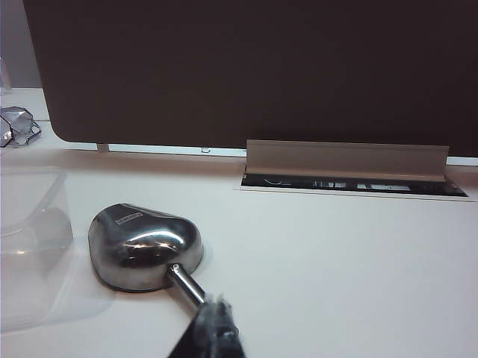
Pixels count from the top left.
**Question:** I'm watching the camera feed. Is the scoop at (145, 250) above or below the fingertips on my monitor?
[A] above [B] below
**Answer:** [A] above

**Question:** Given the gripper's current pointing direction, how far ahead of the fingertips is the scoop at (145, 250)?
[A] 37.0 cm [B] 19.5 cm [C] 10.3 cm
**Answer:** [B] 19.5 cm

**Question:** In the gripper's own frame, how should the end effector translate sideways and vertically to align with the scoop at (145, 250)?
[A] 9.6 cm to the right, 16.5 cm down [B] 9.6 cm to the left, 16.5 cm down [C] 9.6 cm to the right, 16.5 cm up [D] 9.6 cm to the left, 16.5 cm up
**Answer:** [B] 9.6 cm to the left, 16.5 cm down

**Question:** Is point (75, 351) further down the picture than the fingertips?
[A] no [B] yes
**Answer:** [B] yes

